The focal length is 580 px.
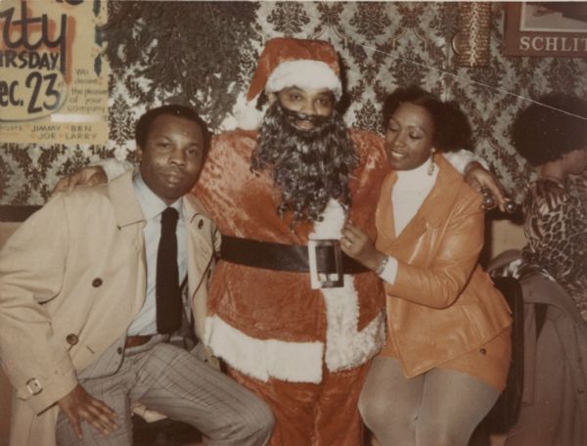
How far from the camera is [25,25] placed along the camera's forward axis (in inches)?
113

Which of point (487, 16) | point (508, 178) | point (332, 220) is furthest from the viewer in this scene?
point (508, 178)

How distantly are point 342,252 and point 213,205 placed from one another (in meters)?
0.53

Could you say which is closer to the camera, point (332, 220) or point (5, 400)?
point (332, 220)

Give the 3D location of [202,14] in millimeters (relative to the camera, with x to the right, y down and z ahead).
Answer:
(-455, -1038, 2867)

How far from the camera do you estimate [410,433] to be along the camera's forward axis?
2.18m

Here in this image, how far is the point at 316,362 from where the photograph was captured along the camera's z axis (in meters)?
2.08

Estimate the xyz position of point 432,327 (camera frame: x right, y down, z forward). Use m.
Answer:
(0.53, 0.40, 2.20)

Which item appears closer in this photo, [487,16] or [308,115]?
[308,115]

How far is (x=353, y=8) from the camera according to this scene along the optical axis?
3111mm

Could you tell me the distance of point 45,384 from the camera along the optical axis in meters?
1.85

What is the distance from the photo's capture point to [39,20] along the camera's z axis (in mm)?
2887

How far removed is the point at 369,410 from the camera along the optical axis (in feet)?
7.18

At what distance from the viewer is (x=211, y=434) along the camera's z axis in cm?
207

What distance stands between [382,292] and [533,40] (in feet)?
5.97

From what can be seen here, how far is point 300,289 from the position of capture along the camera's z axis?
6.91 feet

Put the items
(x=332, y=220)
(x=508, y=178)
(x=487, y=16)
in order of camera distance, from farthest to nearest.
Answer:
(x=508, y=178)
(x=487, y=16)
(x=332, y=220)

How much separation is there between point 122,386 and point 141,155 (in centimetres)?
84

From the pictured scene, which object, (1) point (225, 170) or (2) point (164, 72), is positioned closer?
(1) point (225, 170)

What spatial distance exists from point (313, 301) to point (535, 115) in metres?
2.03

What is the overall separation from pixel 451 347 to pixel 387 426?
383 millimetres

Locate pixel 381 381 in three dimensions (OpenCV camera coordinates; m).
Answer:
(0.34, 0.61, 2.21)

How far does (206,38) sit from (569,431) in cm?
270
